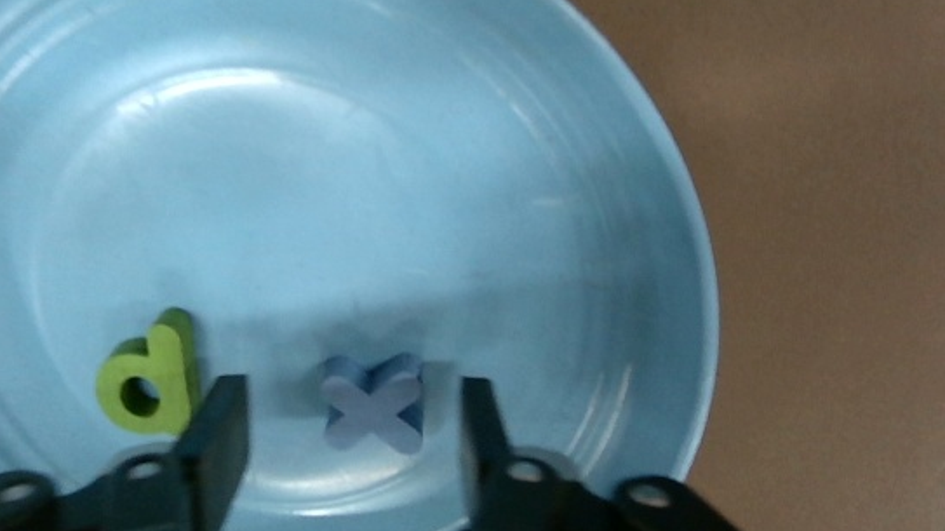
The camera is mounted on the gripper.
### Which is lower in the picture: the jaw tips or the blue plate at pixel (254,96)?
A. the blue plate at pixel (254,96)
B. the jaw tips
B

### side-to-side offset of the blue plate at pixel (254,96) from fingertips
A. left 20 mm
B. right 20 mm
A

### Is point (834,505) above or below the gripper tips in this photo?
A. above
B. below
B

